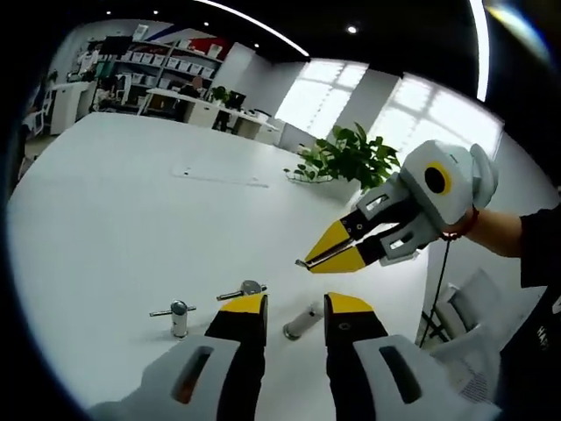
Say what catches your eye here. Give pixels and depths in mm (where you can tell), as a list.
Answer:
- bare metal pin [302,324]: 178 mm
- worktop [106,220]

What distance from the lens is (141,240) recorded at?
0.189m

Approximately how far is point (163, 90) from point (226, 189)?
3.305m

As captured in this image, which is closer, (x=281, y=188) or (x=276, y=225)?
(x=276, y=225)

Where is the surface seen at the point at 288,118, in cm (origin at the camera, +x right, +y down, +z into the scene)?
(-6.8, -217.5, 386.7)

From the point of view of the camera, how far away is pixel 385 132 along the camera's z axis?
2.342 meters

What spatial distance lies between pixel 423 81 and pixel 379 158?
2.698 metres

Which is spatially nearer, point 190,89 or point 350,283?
point 350,283

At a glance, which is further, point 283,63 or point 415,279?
point 283,63

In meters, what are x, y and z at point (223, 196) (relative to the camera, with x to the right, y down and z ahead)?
(-0.149, -0.037, 0.389)

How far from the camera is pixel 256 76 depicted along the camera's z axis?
4.393 meters

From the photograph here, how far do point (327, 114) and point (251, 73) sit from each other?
122.35 inches

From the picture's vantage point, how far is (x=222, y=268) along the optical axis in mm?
235

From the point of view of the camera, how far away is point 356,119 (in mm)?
2603

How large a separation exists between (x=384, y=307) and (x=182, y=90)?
406.1 cm

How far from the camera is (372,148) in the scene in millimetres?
787

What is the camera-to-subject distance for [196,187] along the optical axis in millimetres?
365

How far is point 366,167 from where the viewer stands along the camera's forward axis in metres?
0.738
